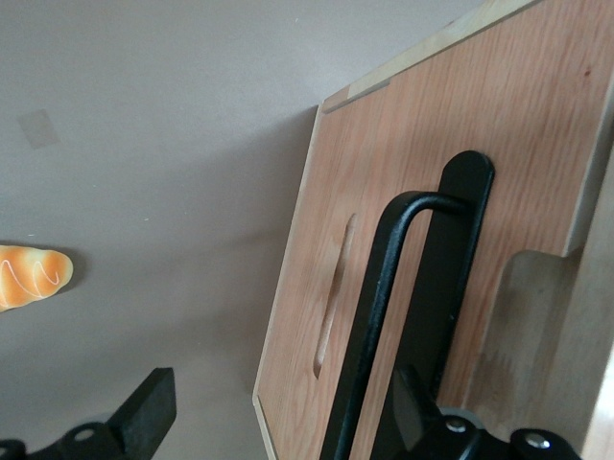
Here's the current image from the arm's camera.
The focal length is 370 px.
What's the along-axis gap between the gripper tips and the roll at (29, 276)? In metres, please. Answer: 0.147 m
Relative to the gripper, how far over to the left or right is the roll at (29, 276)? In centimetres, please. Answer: 22.1 cm to the left
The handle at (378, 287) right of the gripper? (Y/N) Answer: Y
